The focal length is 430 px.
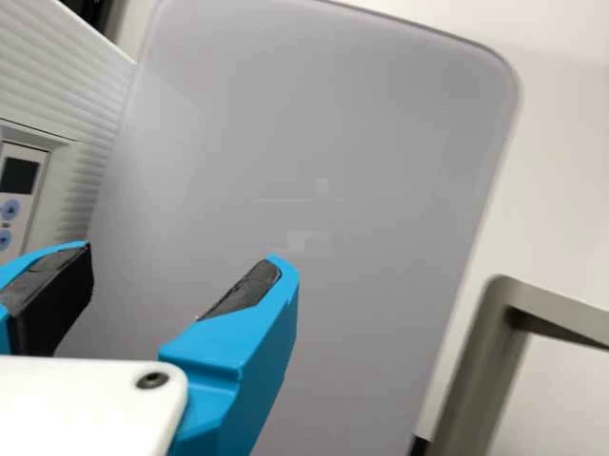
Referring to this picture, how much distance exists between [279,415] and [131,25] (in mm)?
934

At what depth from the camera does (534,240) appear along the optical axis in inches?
28.53

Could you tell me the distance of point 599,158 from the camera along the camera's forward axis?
706mm

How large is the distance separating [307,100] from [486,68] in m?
0.116

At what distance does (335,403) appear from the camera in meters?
0.317

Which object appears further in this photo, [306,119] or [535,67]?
[535,67]

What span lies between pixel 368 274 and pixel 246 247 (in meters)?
0.092

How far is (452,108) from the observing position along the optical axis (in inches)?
11.08

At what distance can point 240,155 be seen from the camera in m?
0.311

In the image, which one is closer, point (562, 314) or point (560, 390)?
point (562, 314)

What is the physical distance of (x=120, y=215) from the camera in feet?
1.080

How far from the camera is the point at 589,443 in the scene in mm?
675

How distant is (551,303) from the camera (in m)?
0.292

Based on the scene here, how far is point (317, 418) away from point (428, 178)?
19.3 centimetres

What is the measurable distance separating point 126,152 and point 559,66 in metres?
0.714

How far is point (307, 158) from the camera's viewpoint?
0.304 m

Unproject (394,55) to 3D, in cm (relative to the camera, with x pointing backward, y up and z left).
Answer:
(-28.0, 11.2, -5.9)

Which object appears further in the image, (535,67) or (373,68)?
(535,67)

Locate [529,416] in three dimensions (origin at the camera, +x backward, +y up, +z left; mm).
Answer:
(-682, -300, -357)

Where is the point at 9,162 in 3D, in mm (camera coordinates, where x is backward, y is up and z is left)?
(-257, 39, 176)

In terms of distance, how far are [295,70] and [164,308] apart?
0.202m
